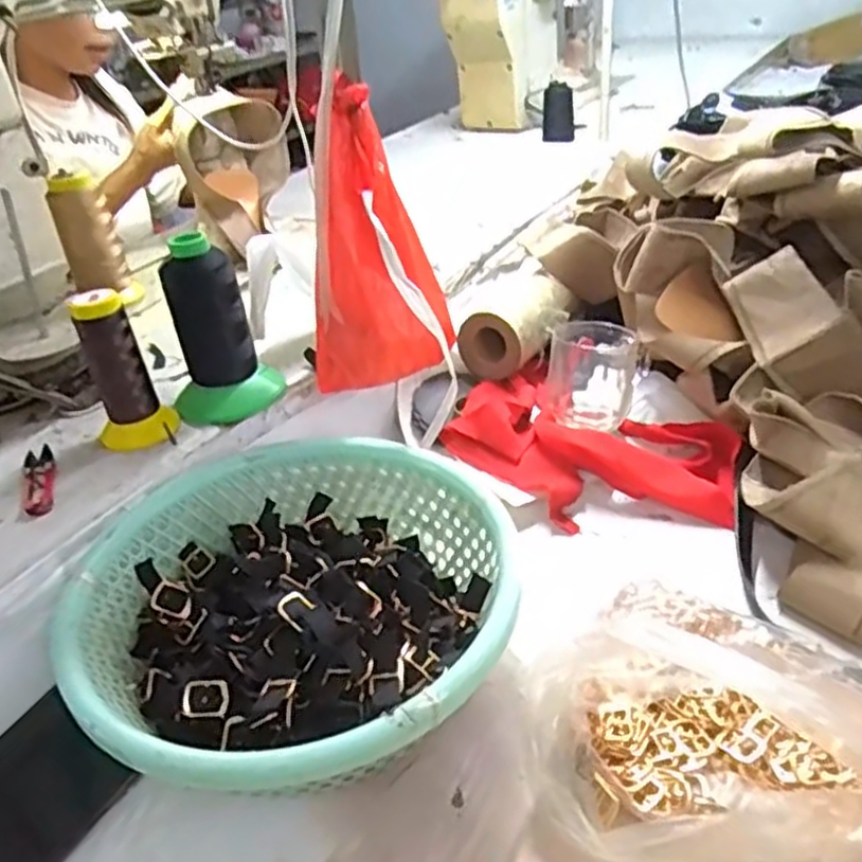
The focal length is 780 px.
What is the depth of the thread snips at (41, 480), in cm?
56.8
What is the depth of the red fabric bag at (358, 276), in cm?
58.9
